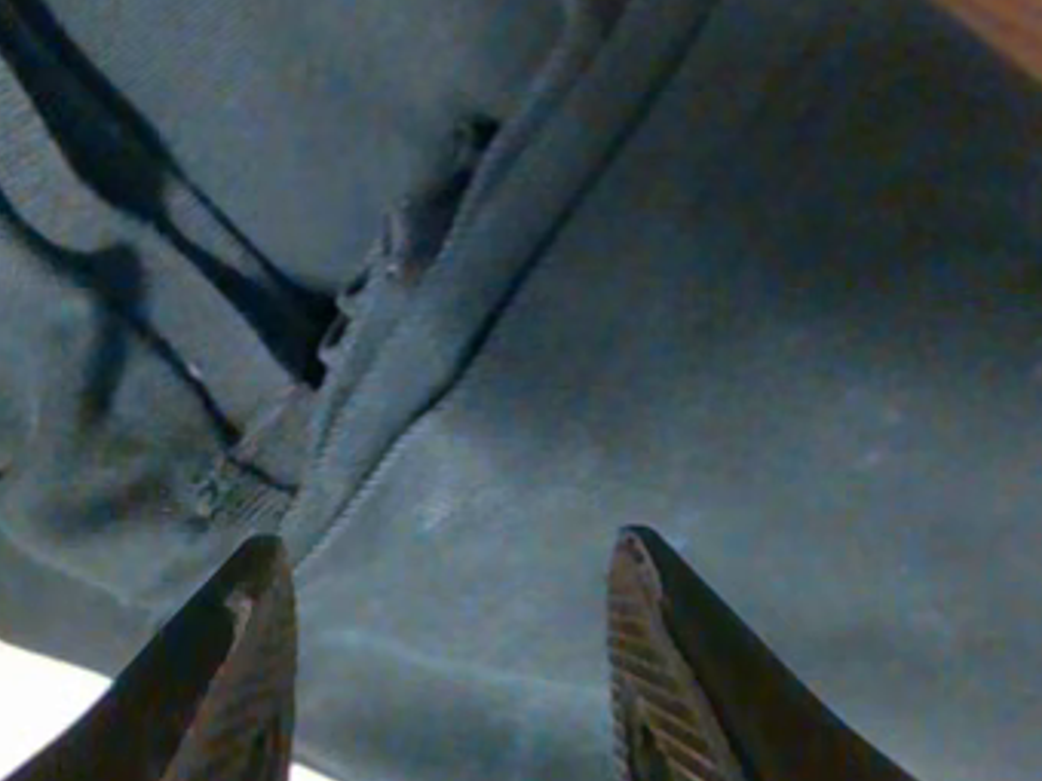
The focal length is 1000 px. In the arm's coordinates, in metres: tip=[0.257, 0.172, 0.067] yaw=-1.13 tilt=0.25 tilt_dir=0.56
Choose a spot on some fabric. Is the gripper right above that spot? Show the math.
Fabric: at (68, 179)
Where the gripper would land: (456, 429)
Error right in the picture: about -0.054 m
Error up in the picture: about 0.036 m
Picture right, in the arm's axes = (cos(yaw), sin(yaw)) = (cos(-1.13), sin(-1.13)) = (0.427, -0.904)
Picture up, in the arm's axes = (-sin(yaw), cos(yaw)) = (0.904, 0.427)
Move = error right * picture right + error up * picture up = -0.054 * (0.427, -0.904) + 0.036 * (0.904, 0.427) = (0.009, 0.064) m
Target = tip + move = (0.257, 0.172) + (0.009, 0.064) = (0.266, 0.236) m
Distance to move = sqrt(0.009^2 + 0.064^2) = 0.065 m
Lined up (within 0.02 m)? 0.065 >= 0.02, so no
